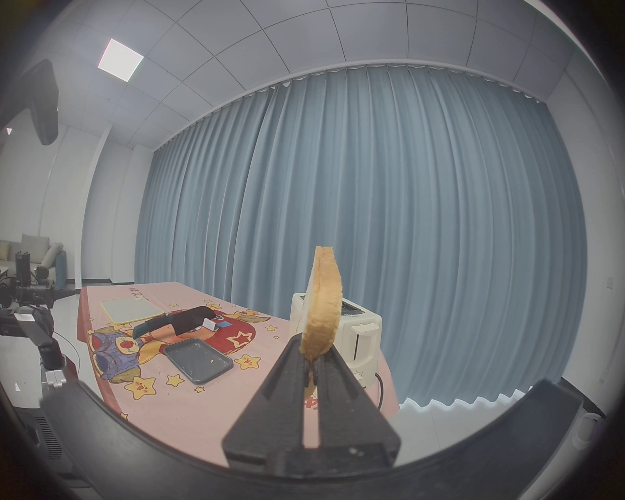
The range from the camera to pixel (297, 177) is 1.20m.
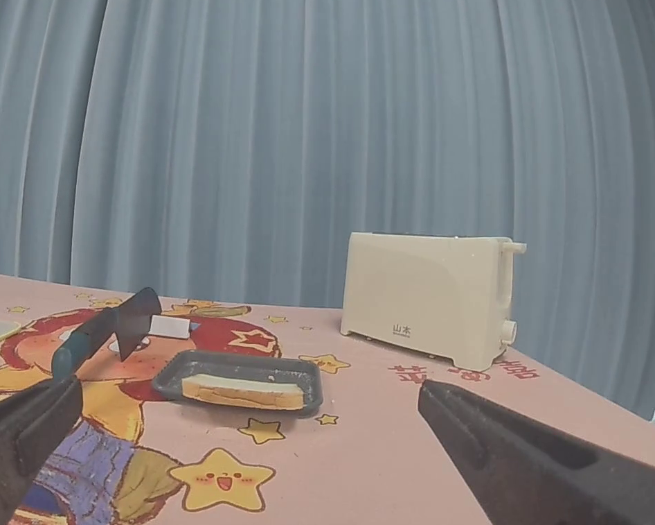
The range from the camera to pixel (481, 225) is 1.28m.
